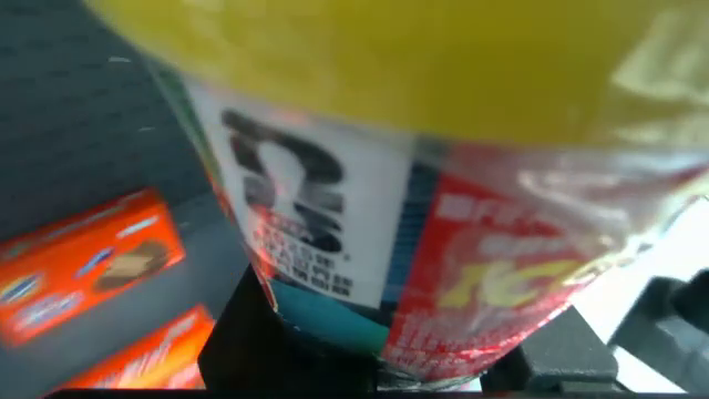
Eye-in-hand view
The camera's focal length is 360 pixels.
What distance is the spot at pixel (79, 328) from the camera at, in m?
That's 0.378 meters.
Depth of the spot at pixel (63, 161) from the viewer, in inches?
The camera is 13.3 inches from the spot at pixel (63, 161).
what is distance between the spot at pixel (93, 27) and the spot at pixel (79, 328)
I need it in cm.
Best guess: 29.8 centimeters.
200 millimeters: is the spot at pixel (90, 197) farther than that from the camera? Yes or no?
Yes.
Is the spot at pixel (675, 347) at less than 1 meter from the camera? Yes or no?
Yes.
